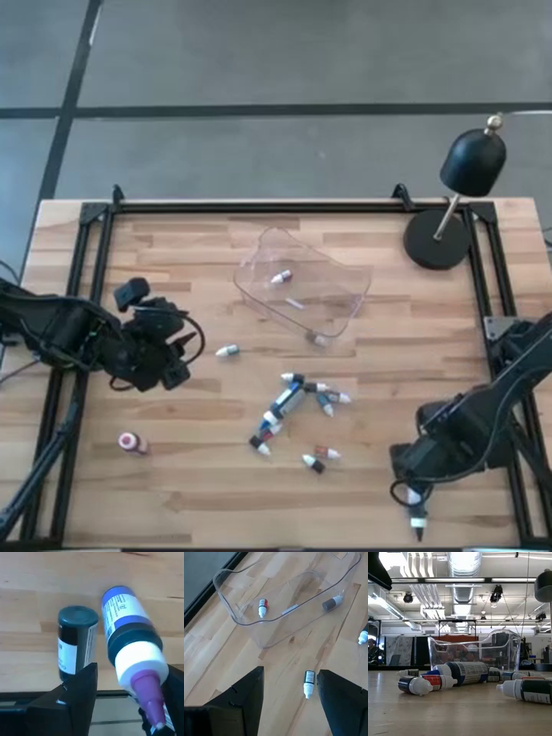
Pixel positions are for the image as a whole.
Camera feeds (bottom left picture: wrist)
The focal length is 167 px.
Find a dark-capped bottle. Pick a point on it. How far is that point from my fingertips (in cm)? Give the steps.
Where the fingertips would meet: at (132, 672), depth ≈ 10.9 cm
Dark-capped bottle: at (75, 639), depth ≈ 13.8 cm
Ahead = object depth - fingertip depth = 13.8 - 10.9 = 2.9 cm
Right of the fingertips ≈ -4.4 cm
Down from the fingertips ≈ -2.2 cm
Total distance = sqrt(ahead^2 + right^2 + down^2) = sqrt(2.9^2 + (-4.4)^2 + (-2.2)^2) = 5.7 cm
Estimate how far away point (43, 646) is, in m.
0.181
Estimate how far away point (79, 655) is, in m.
0.148
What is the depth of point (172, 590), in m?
0.161
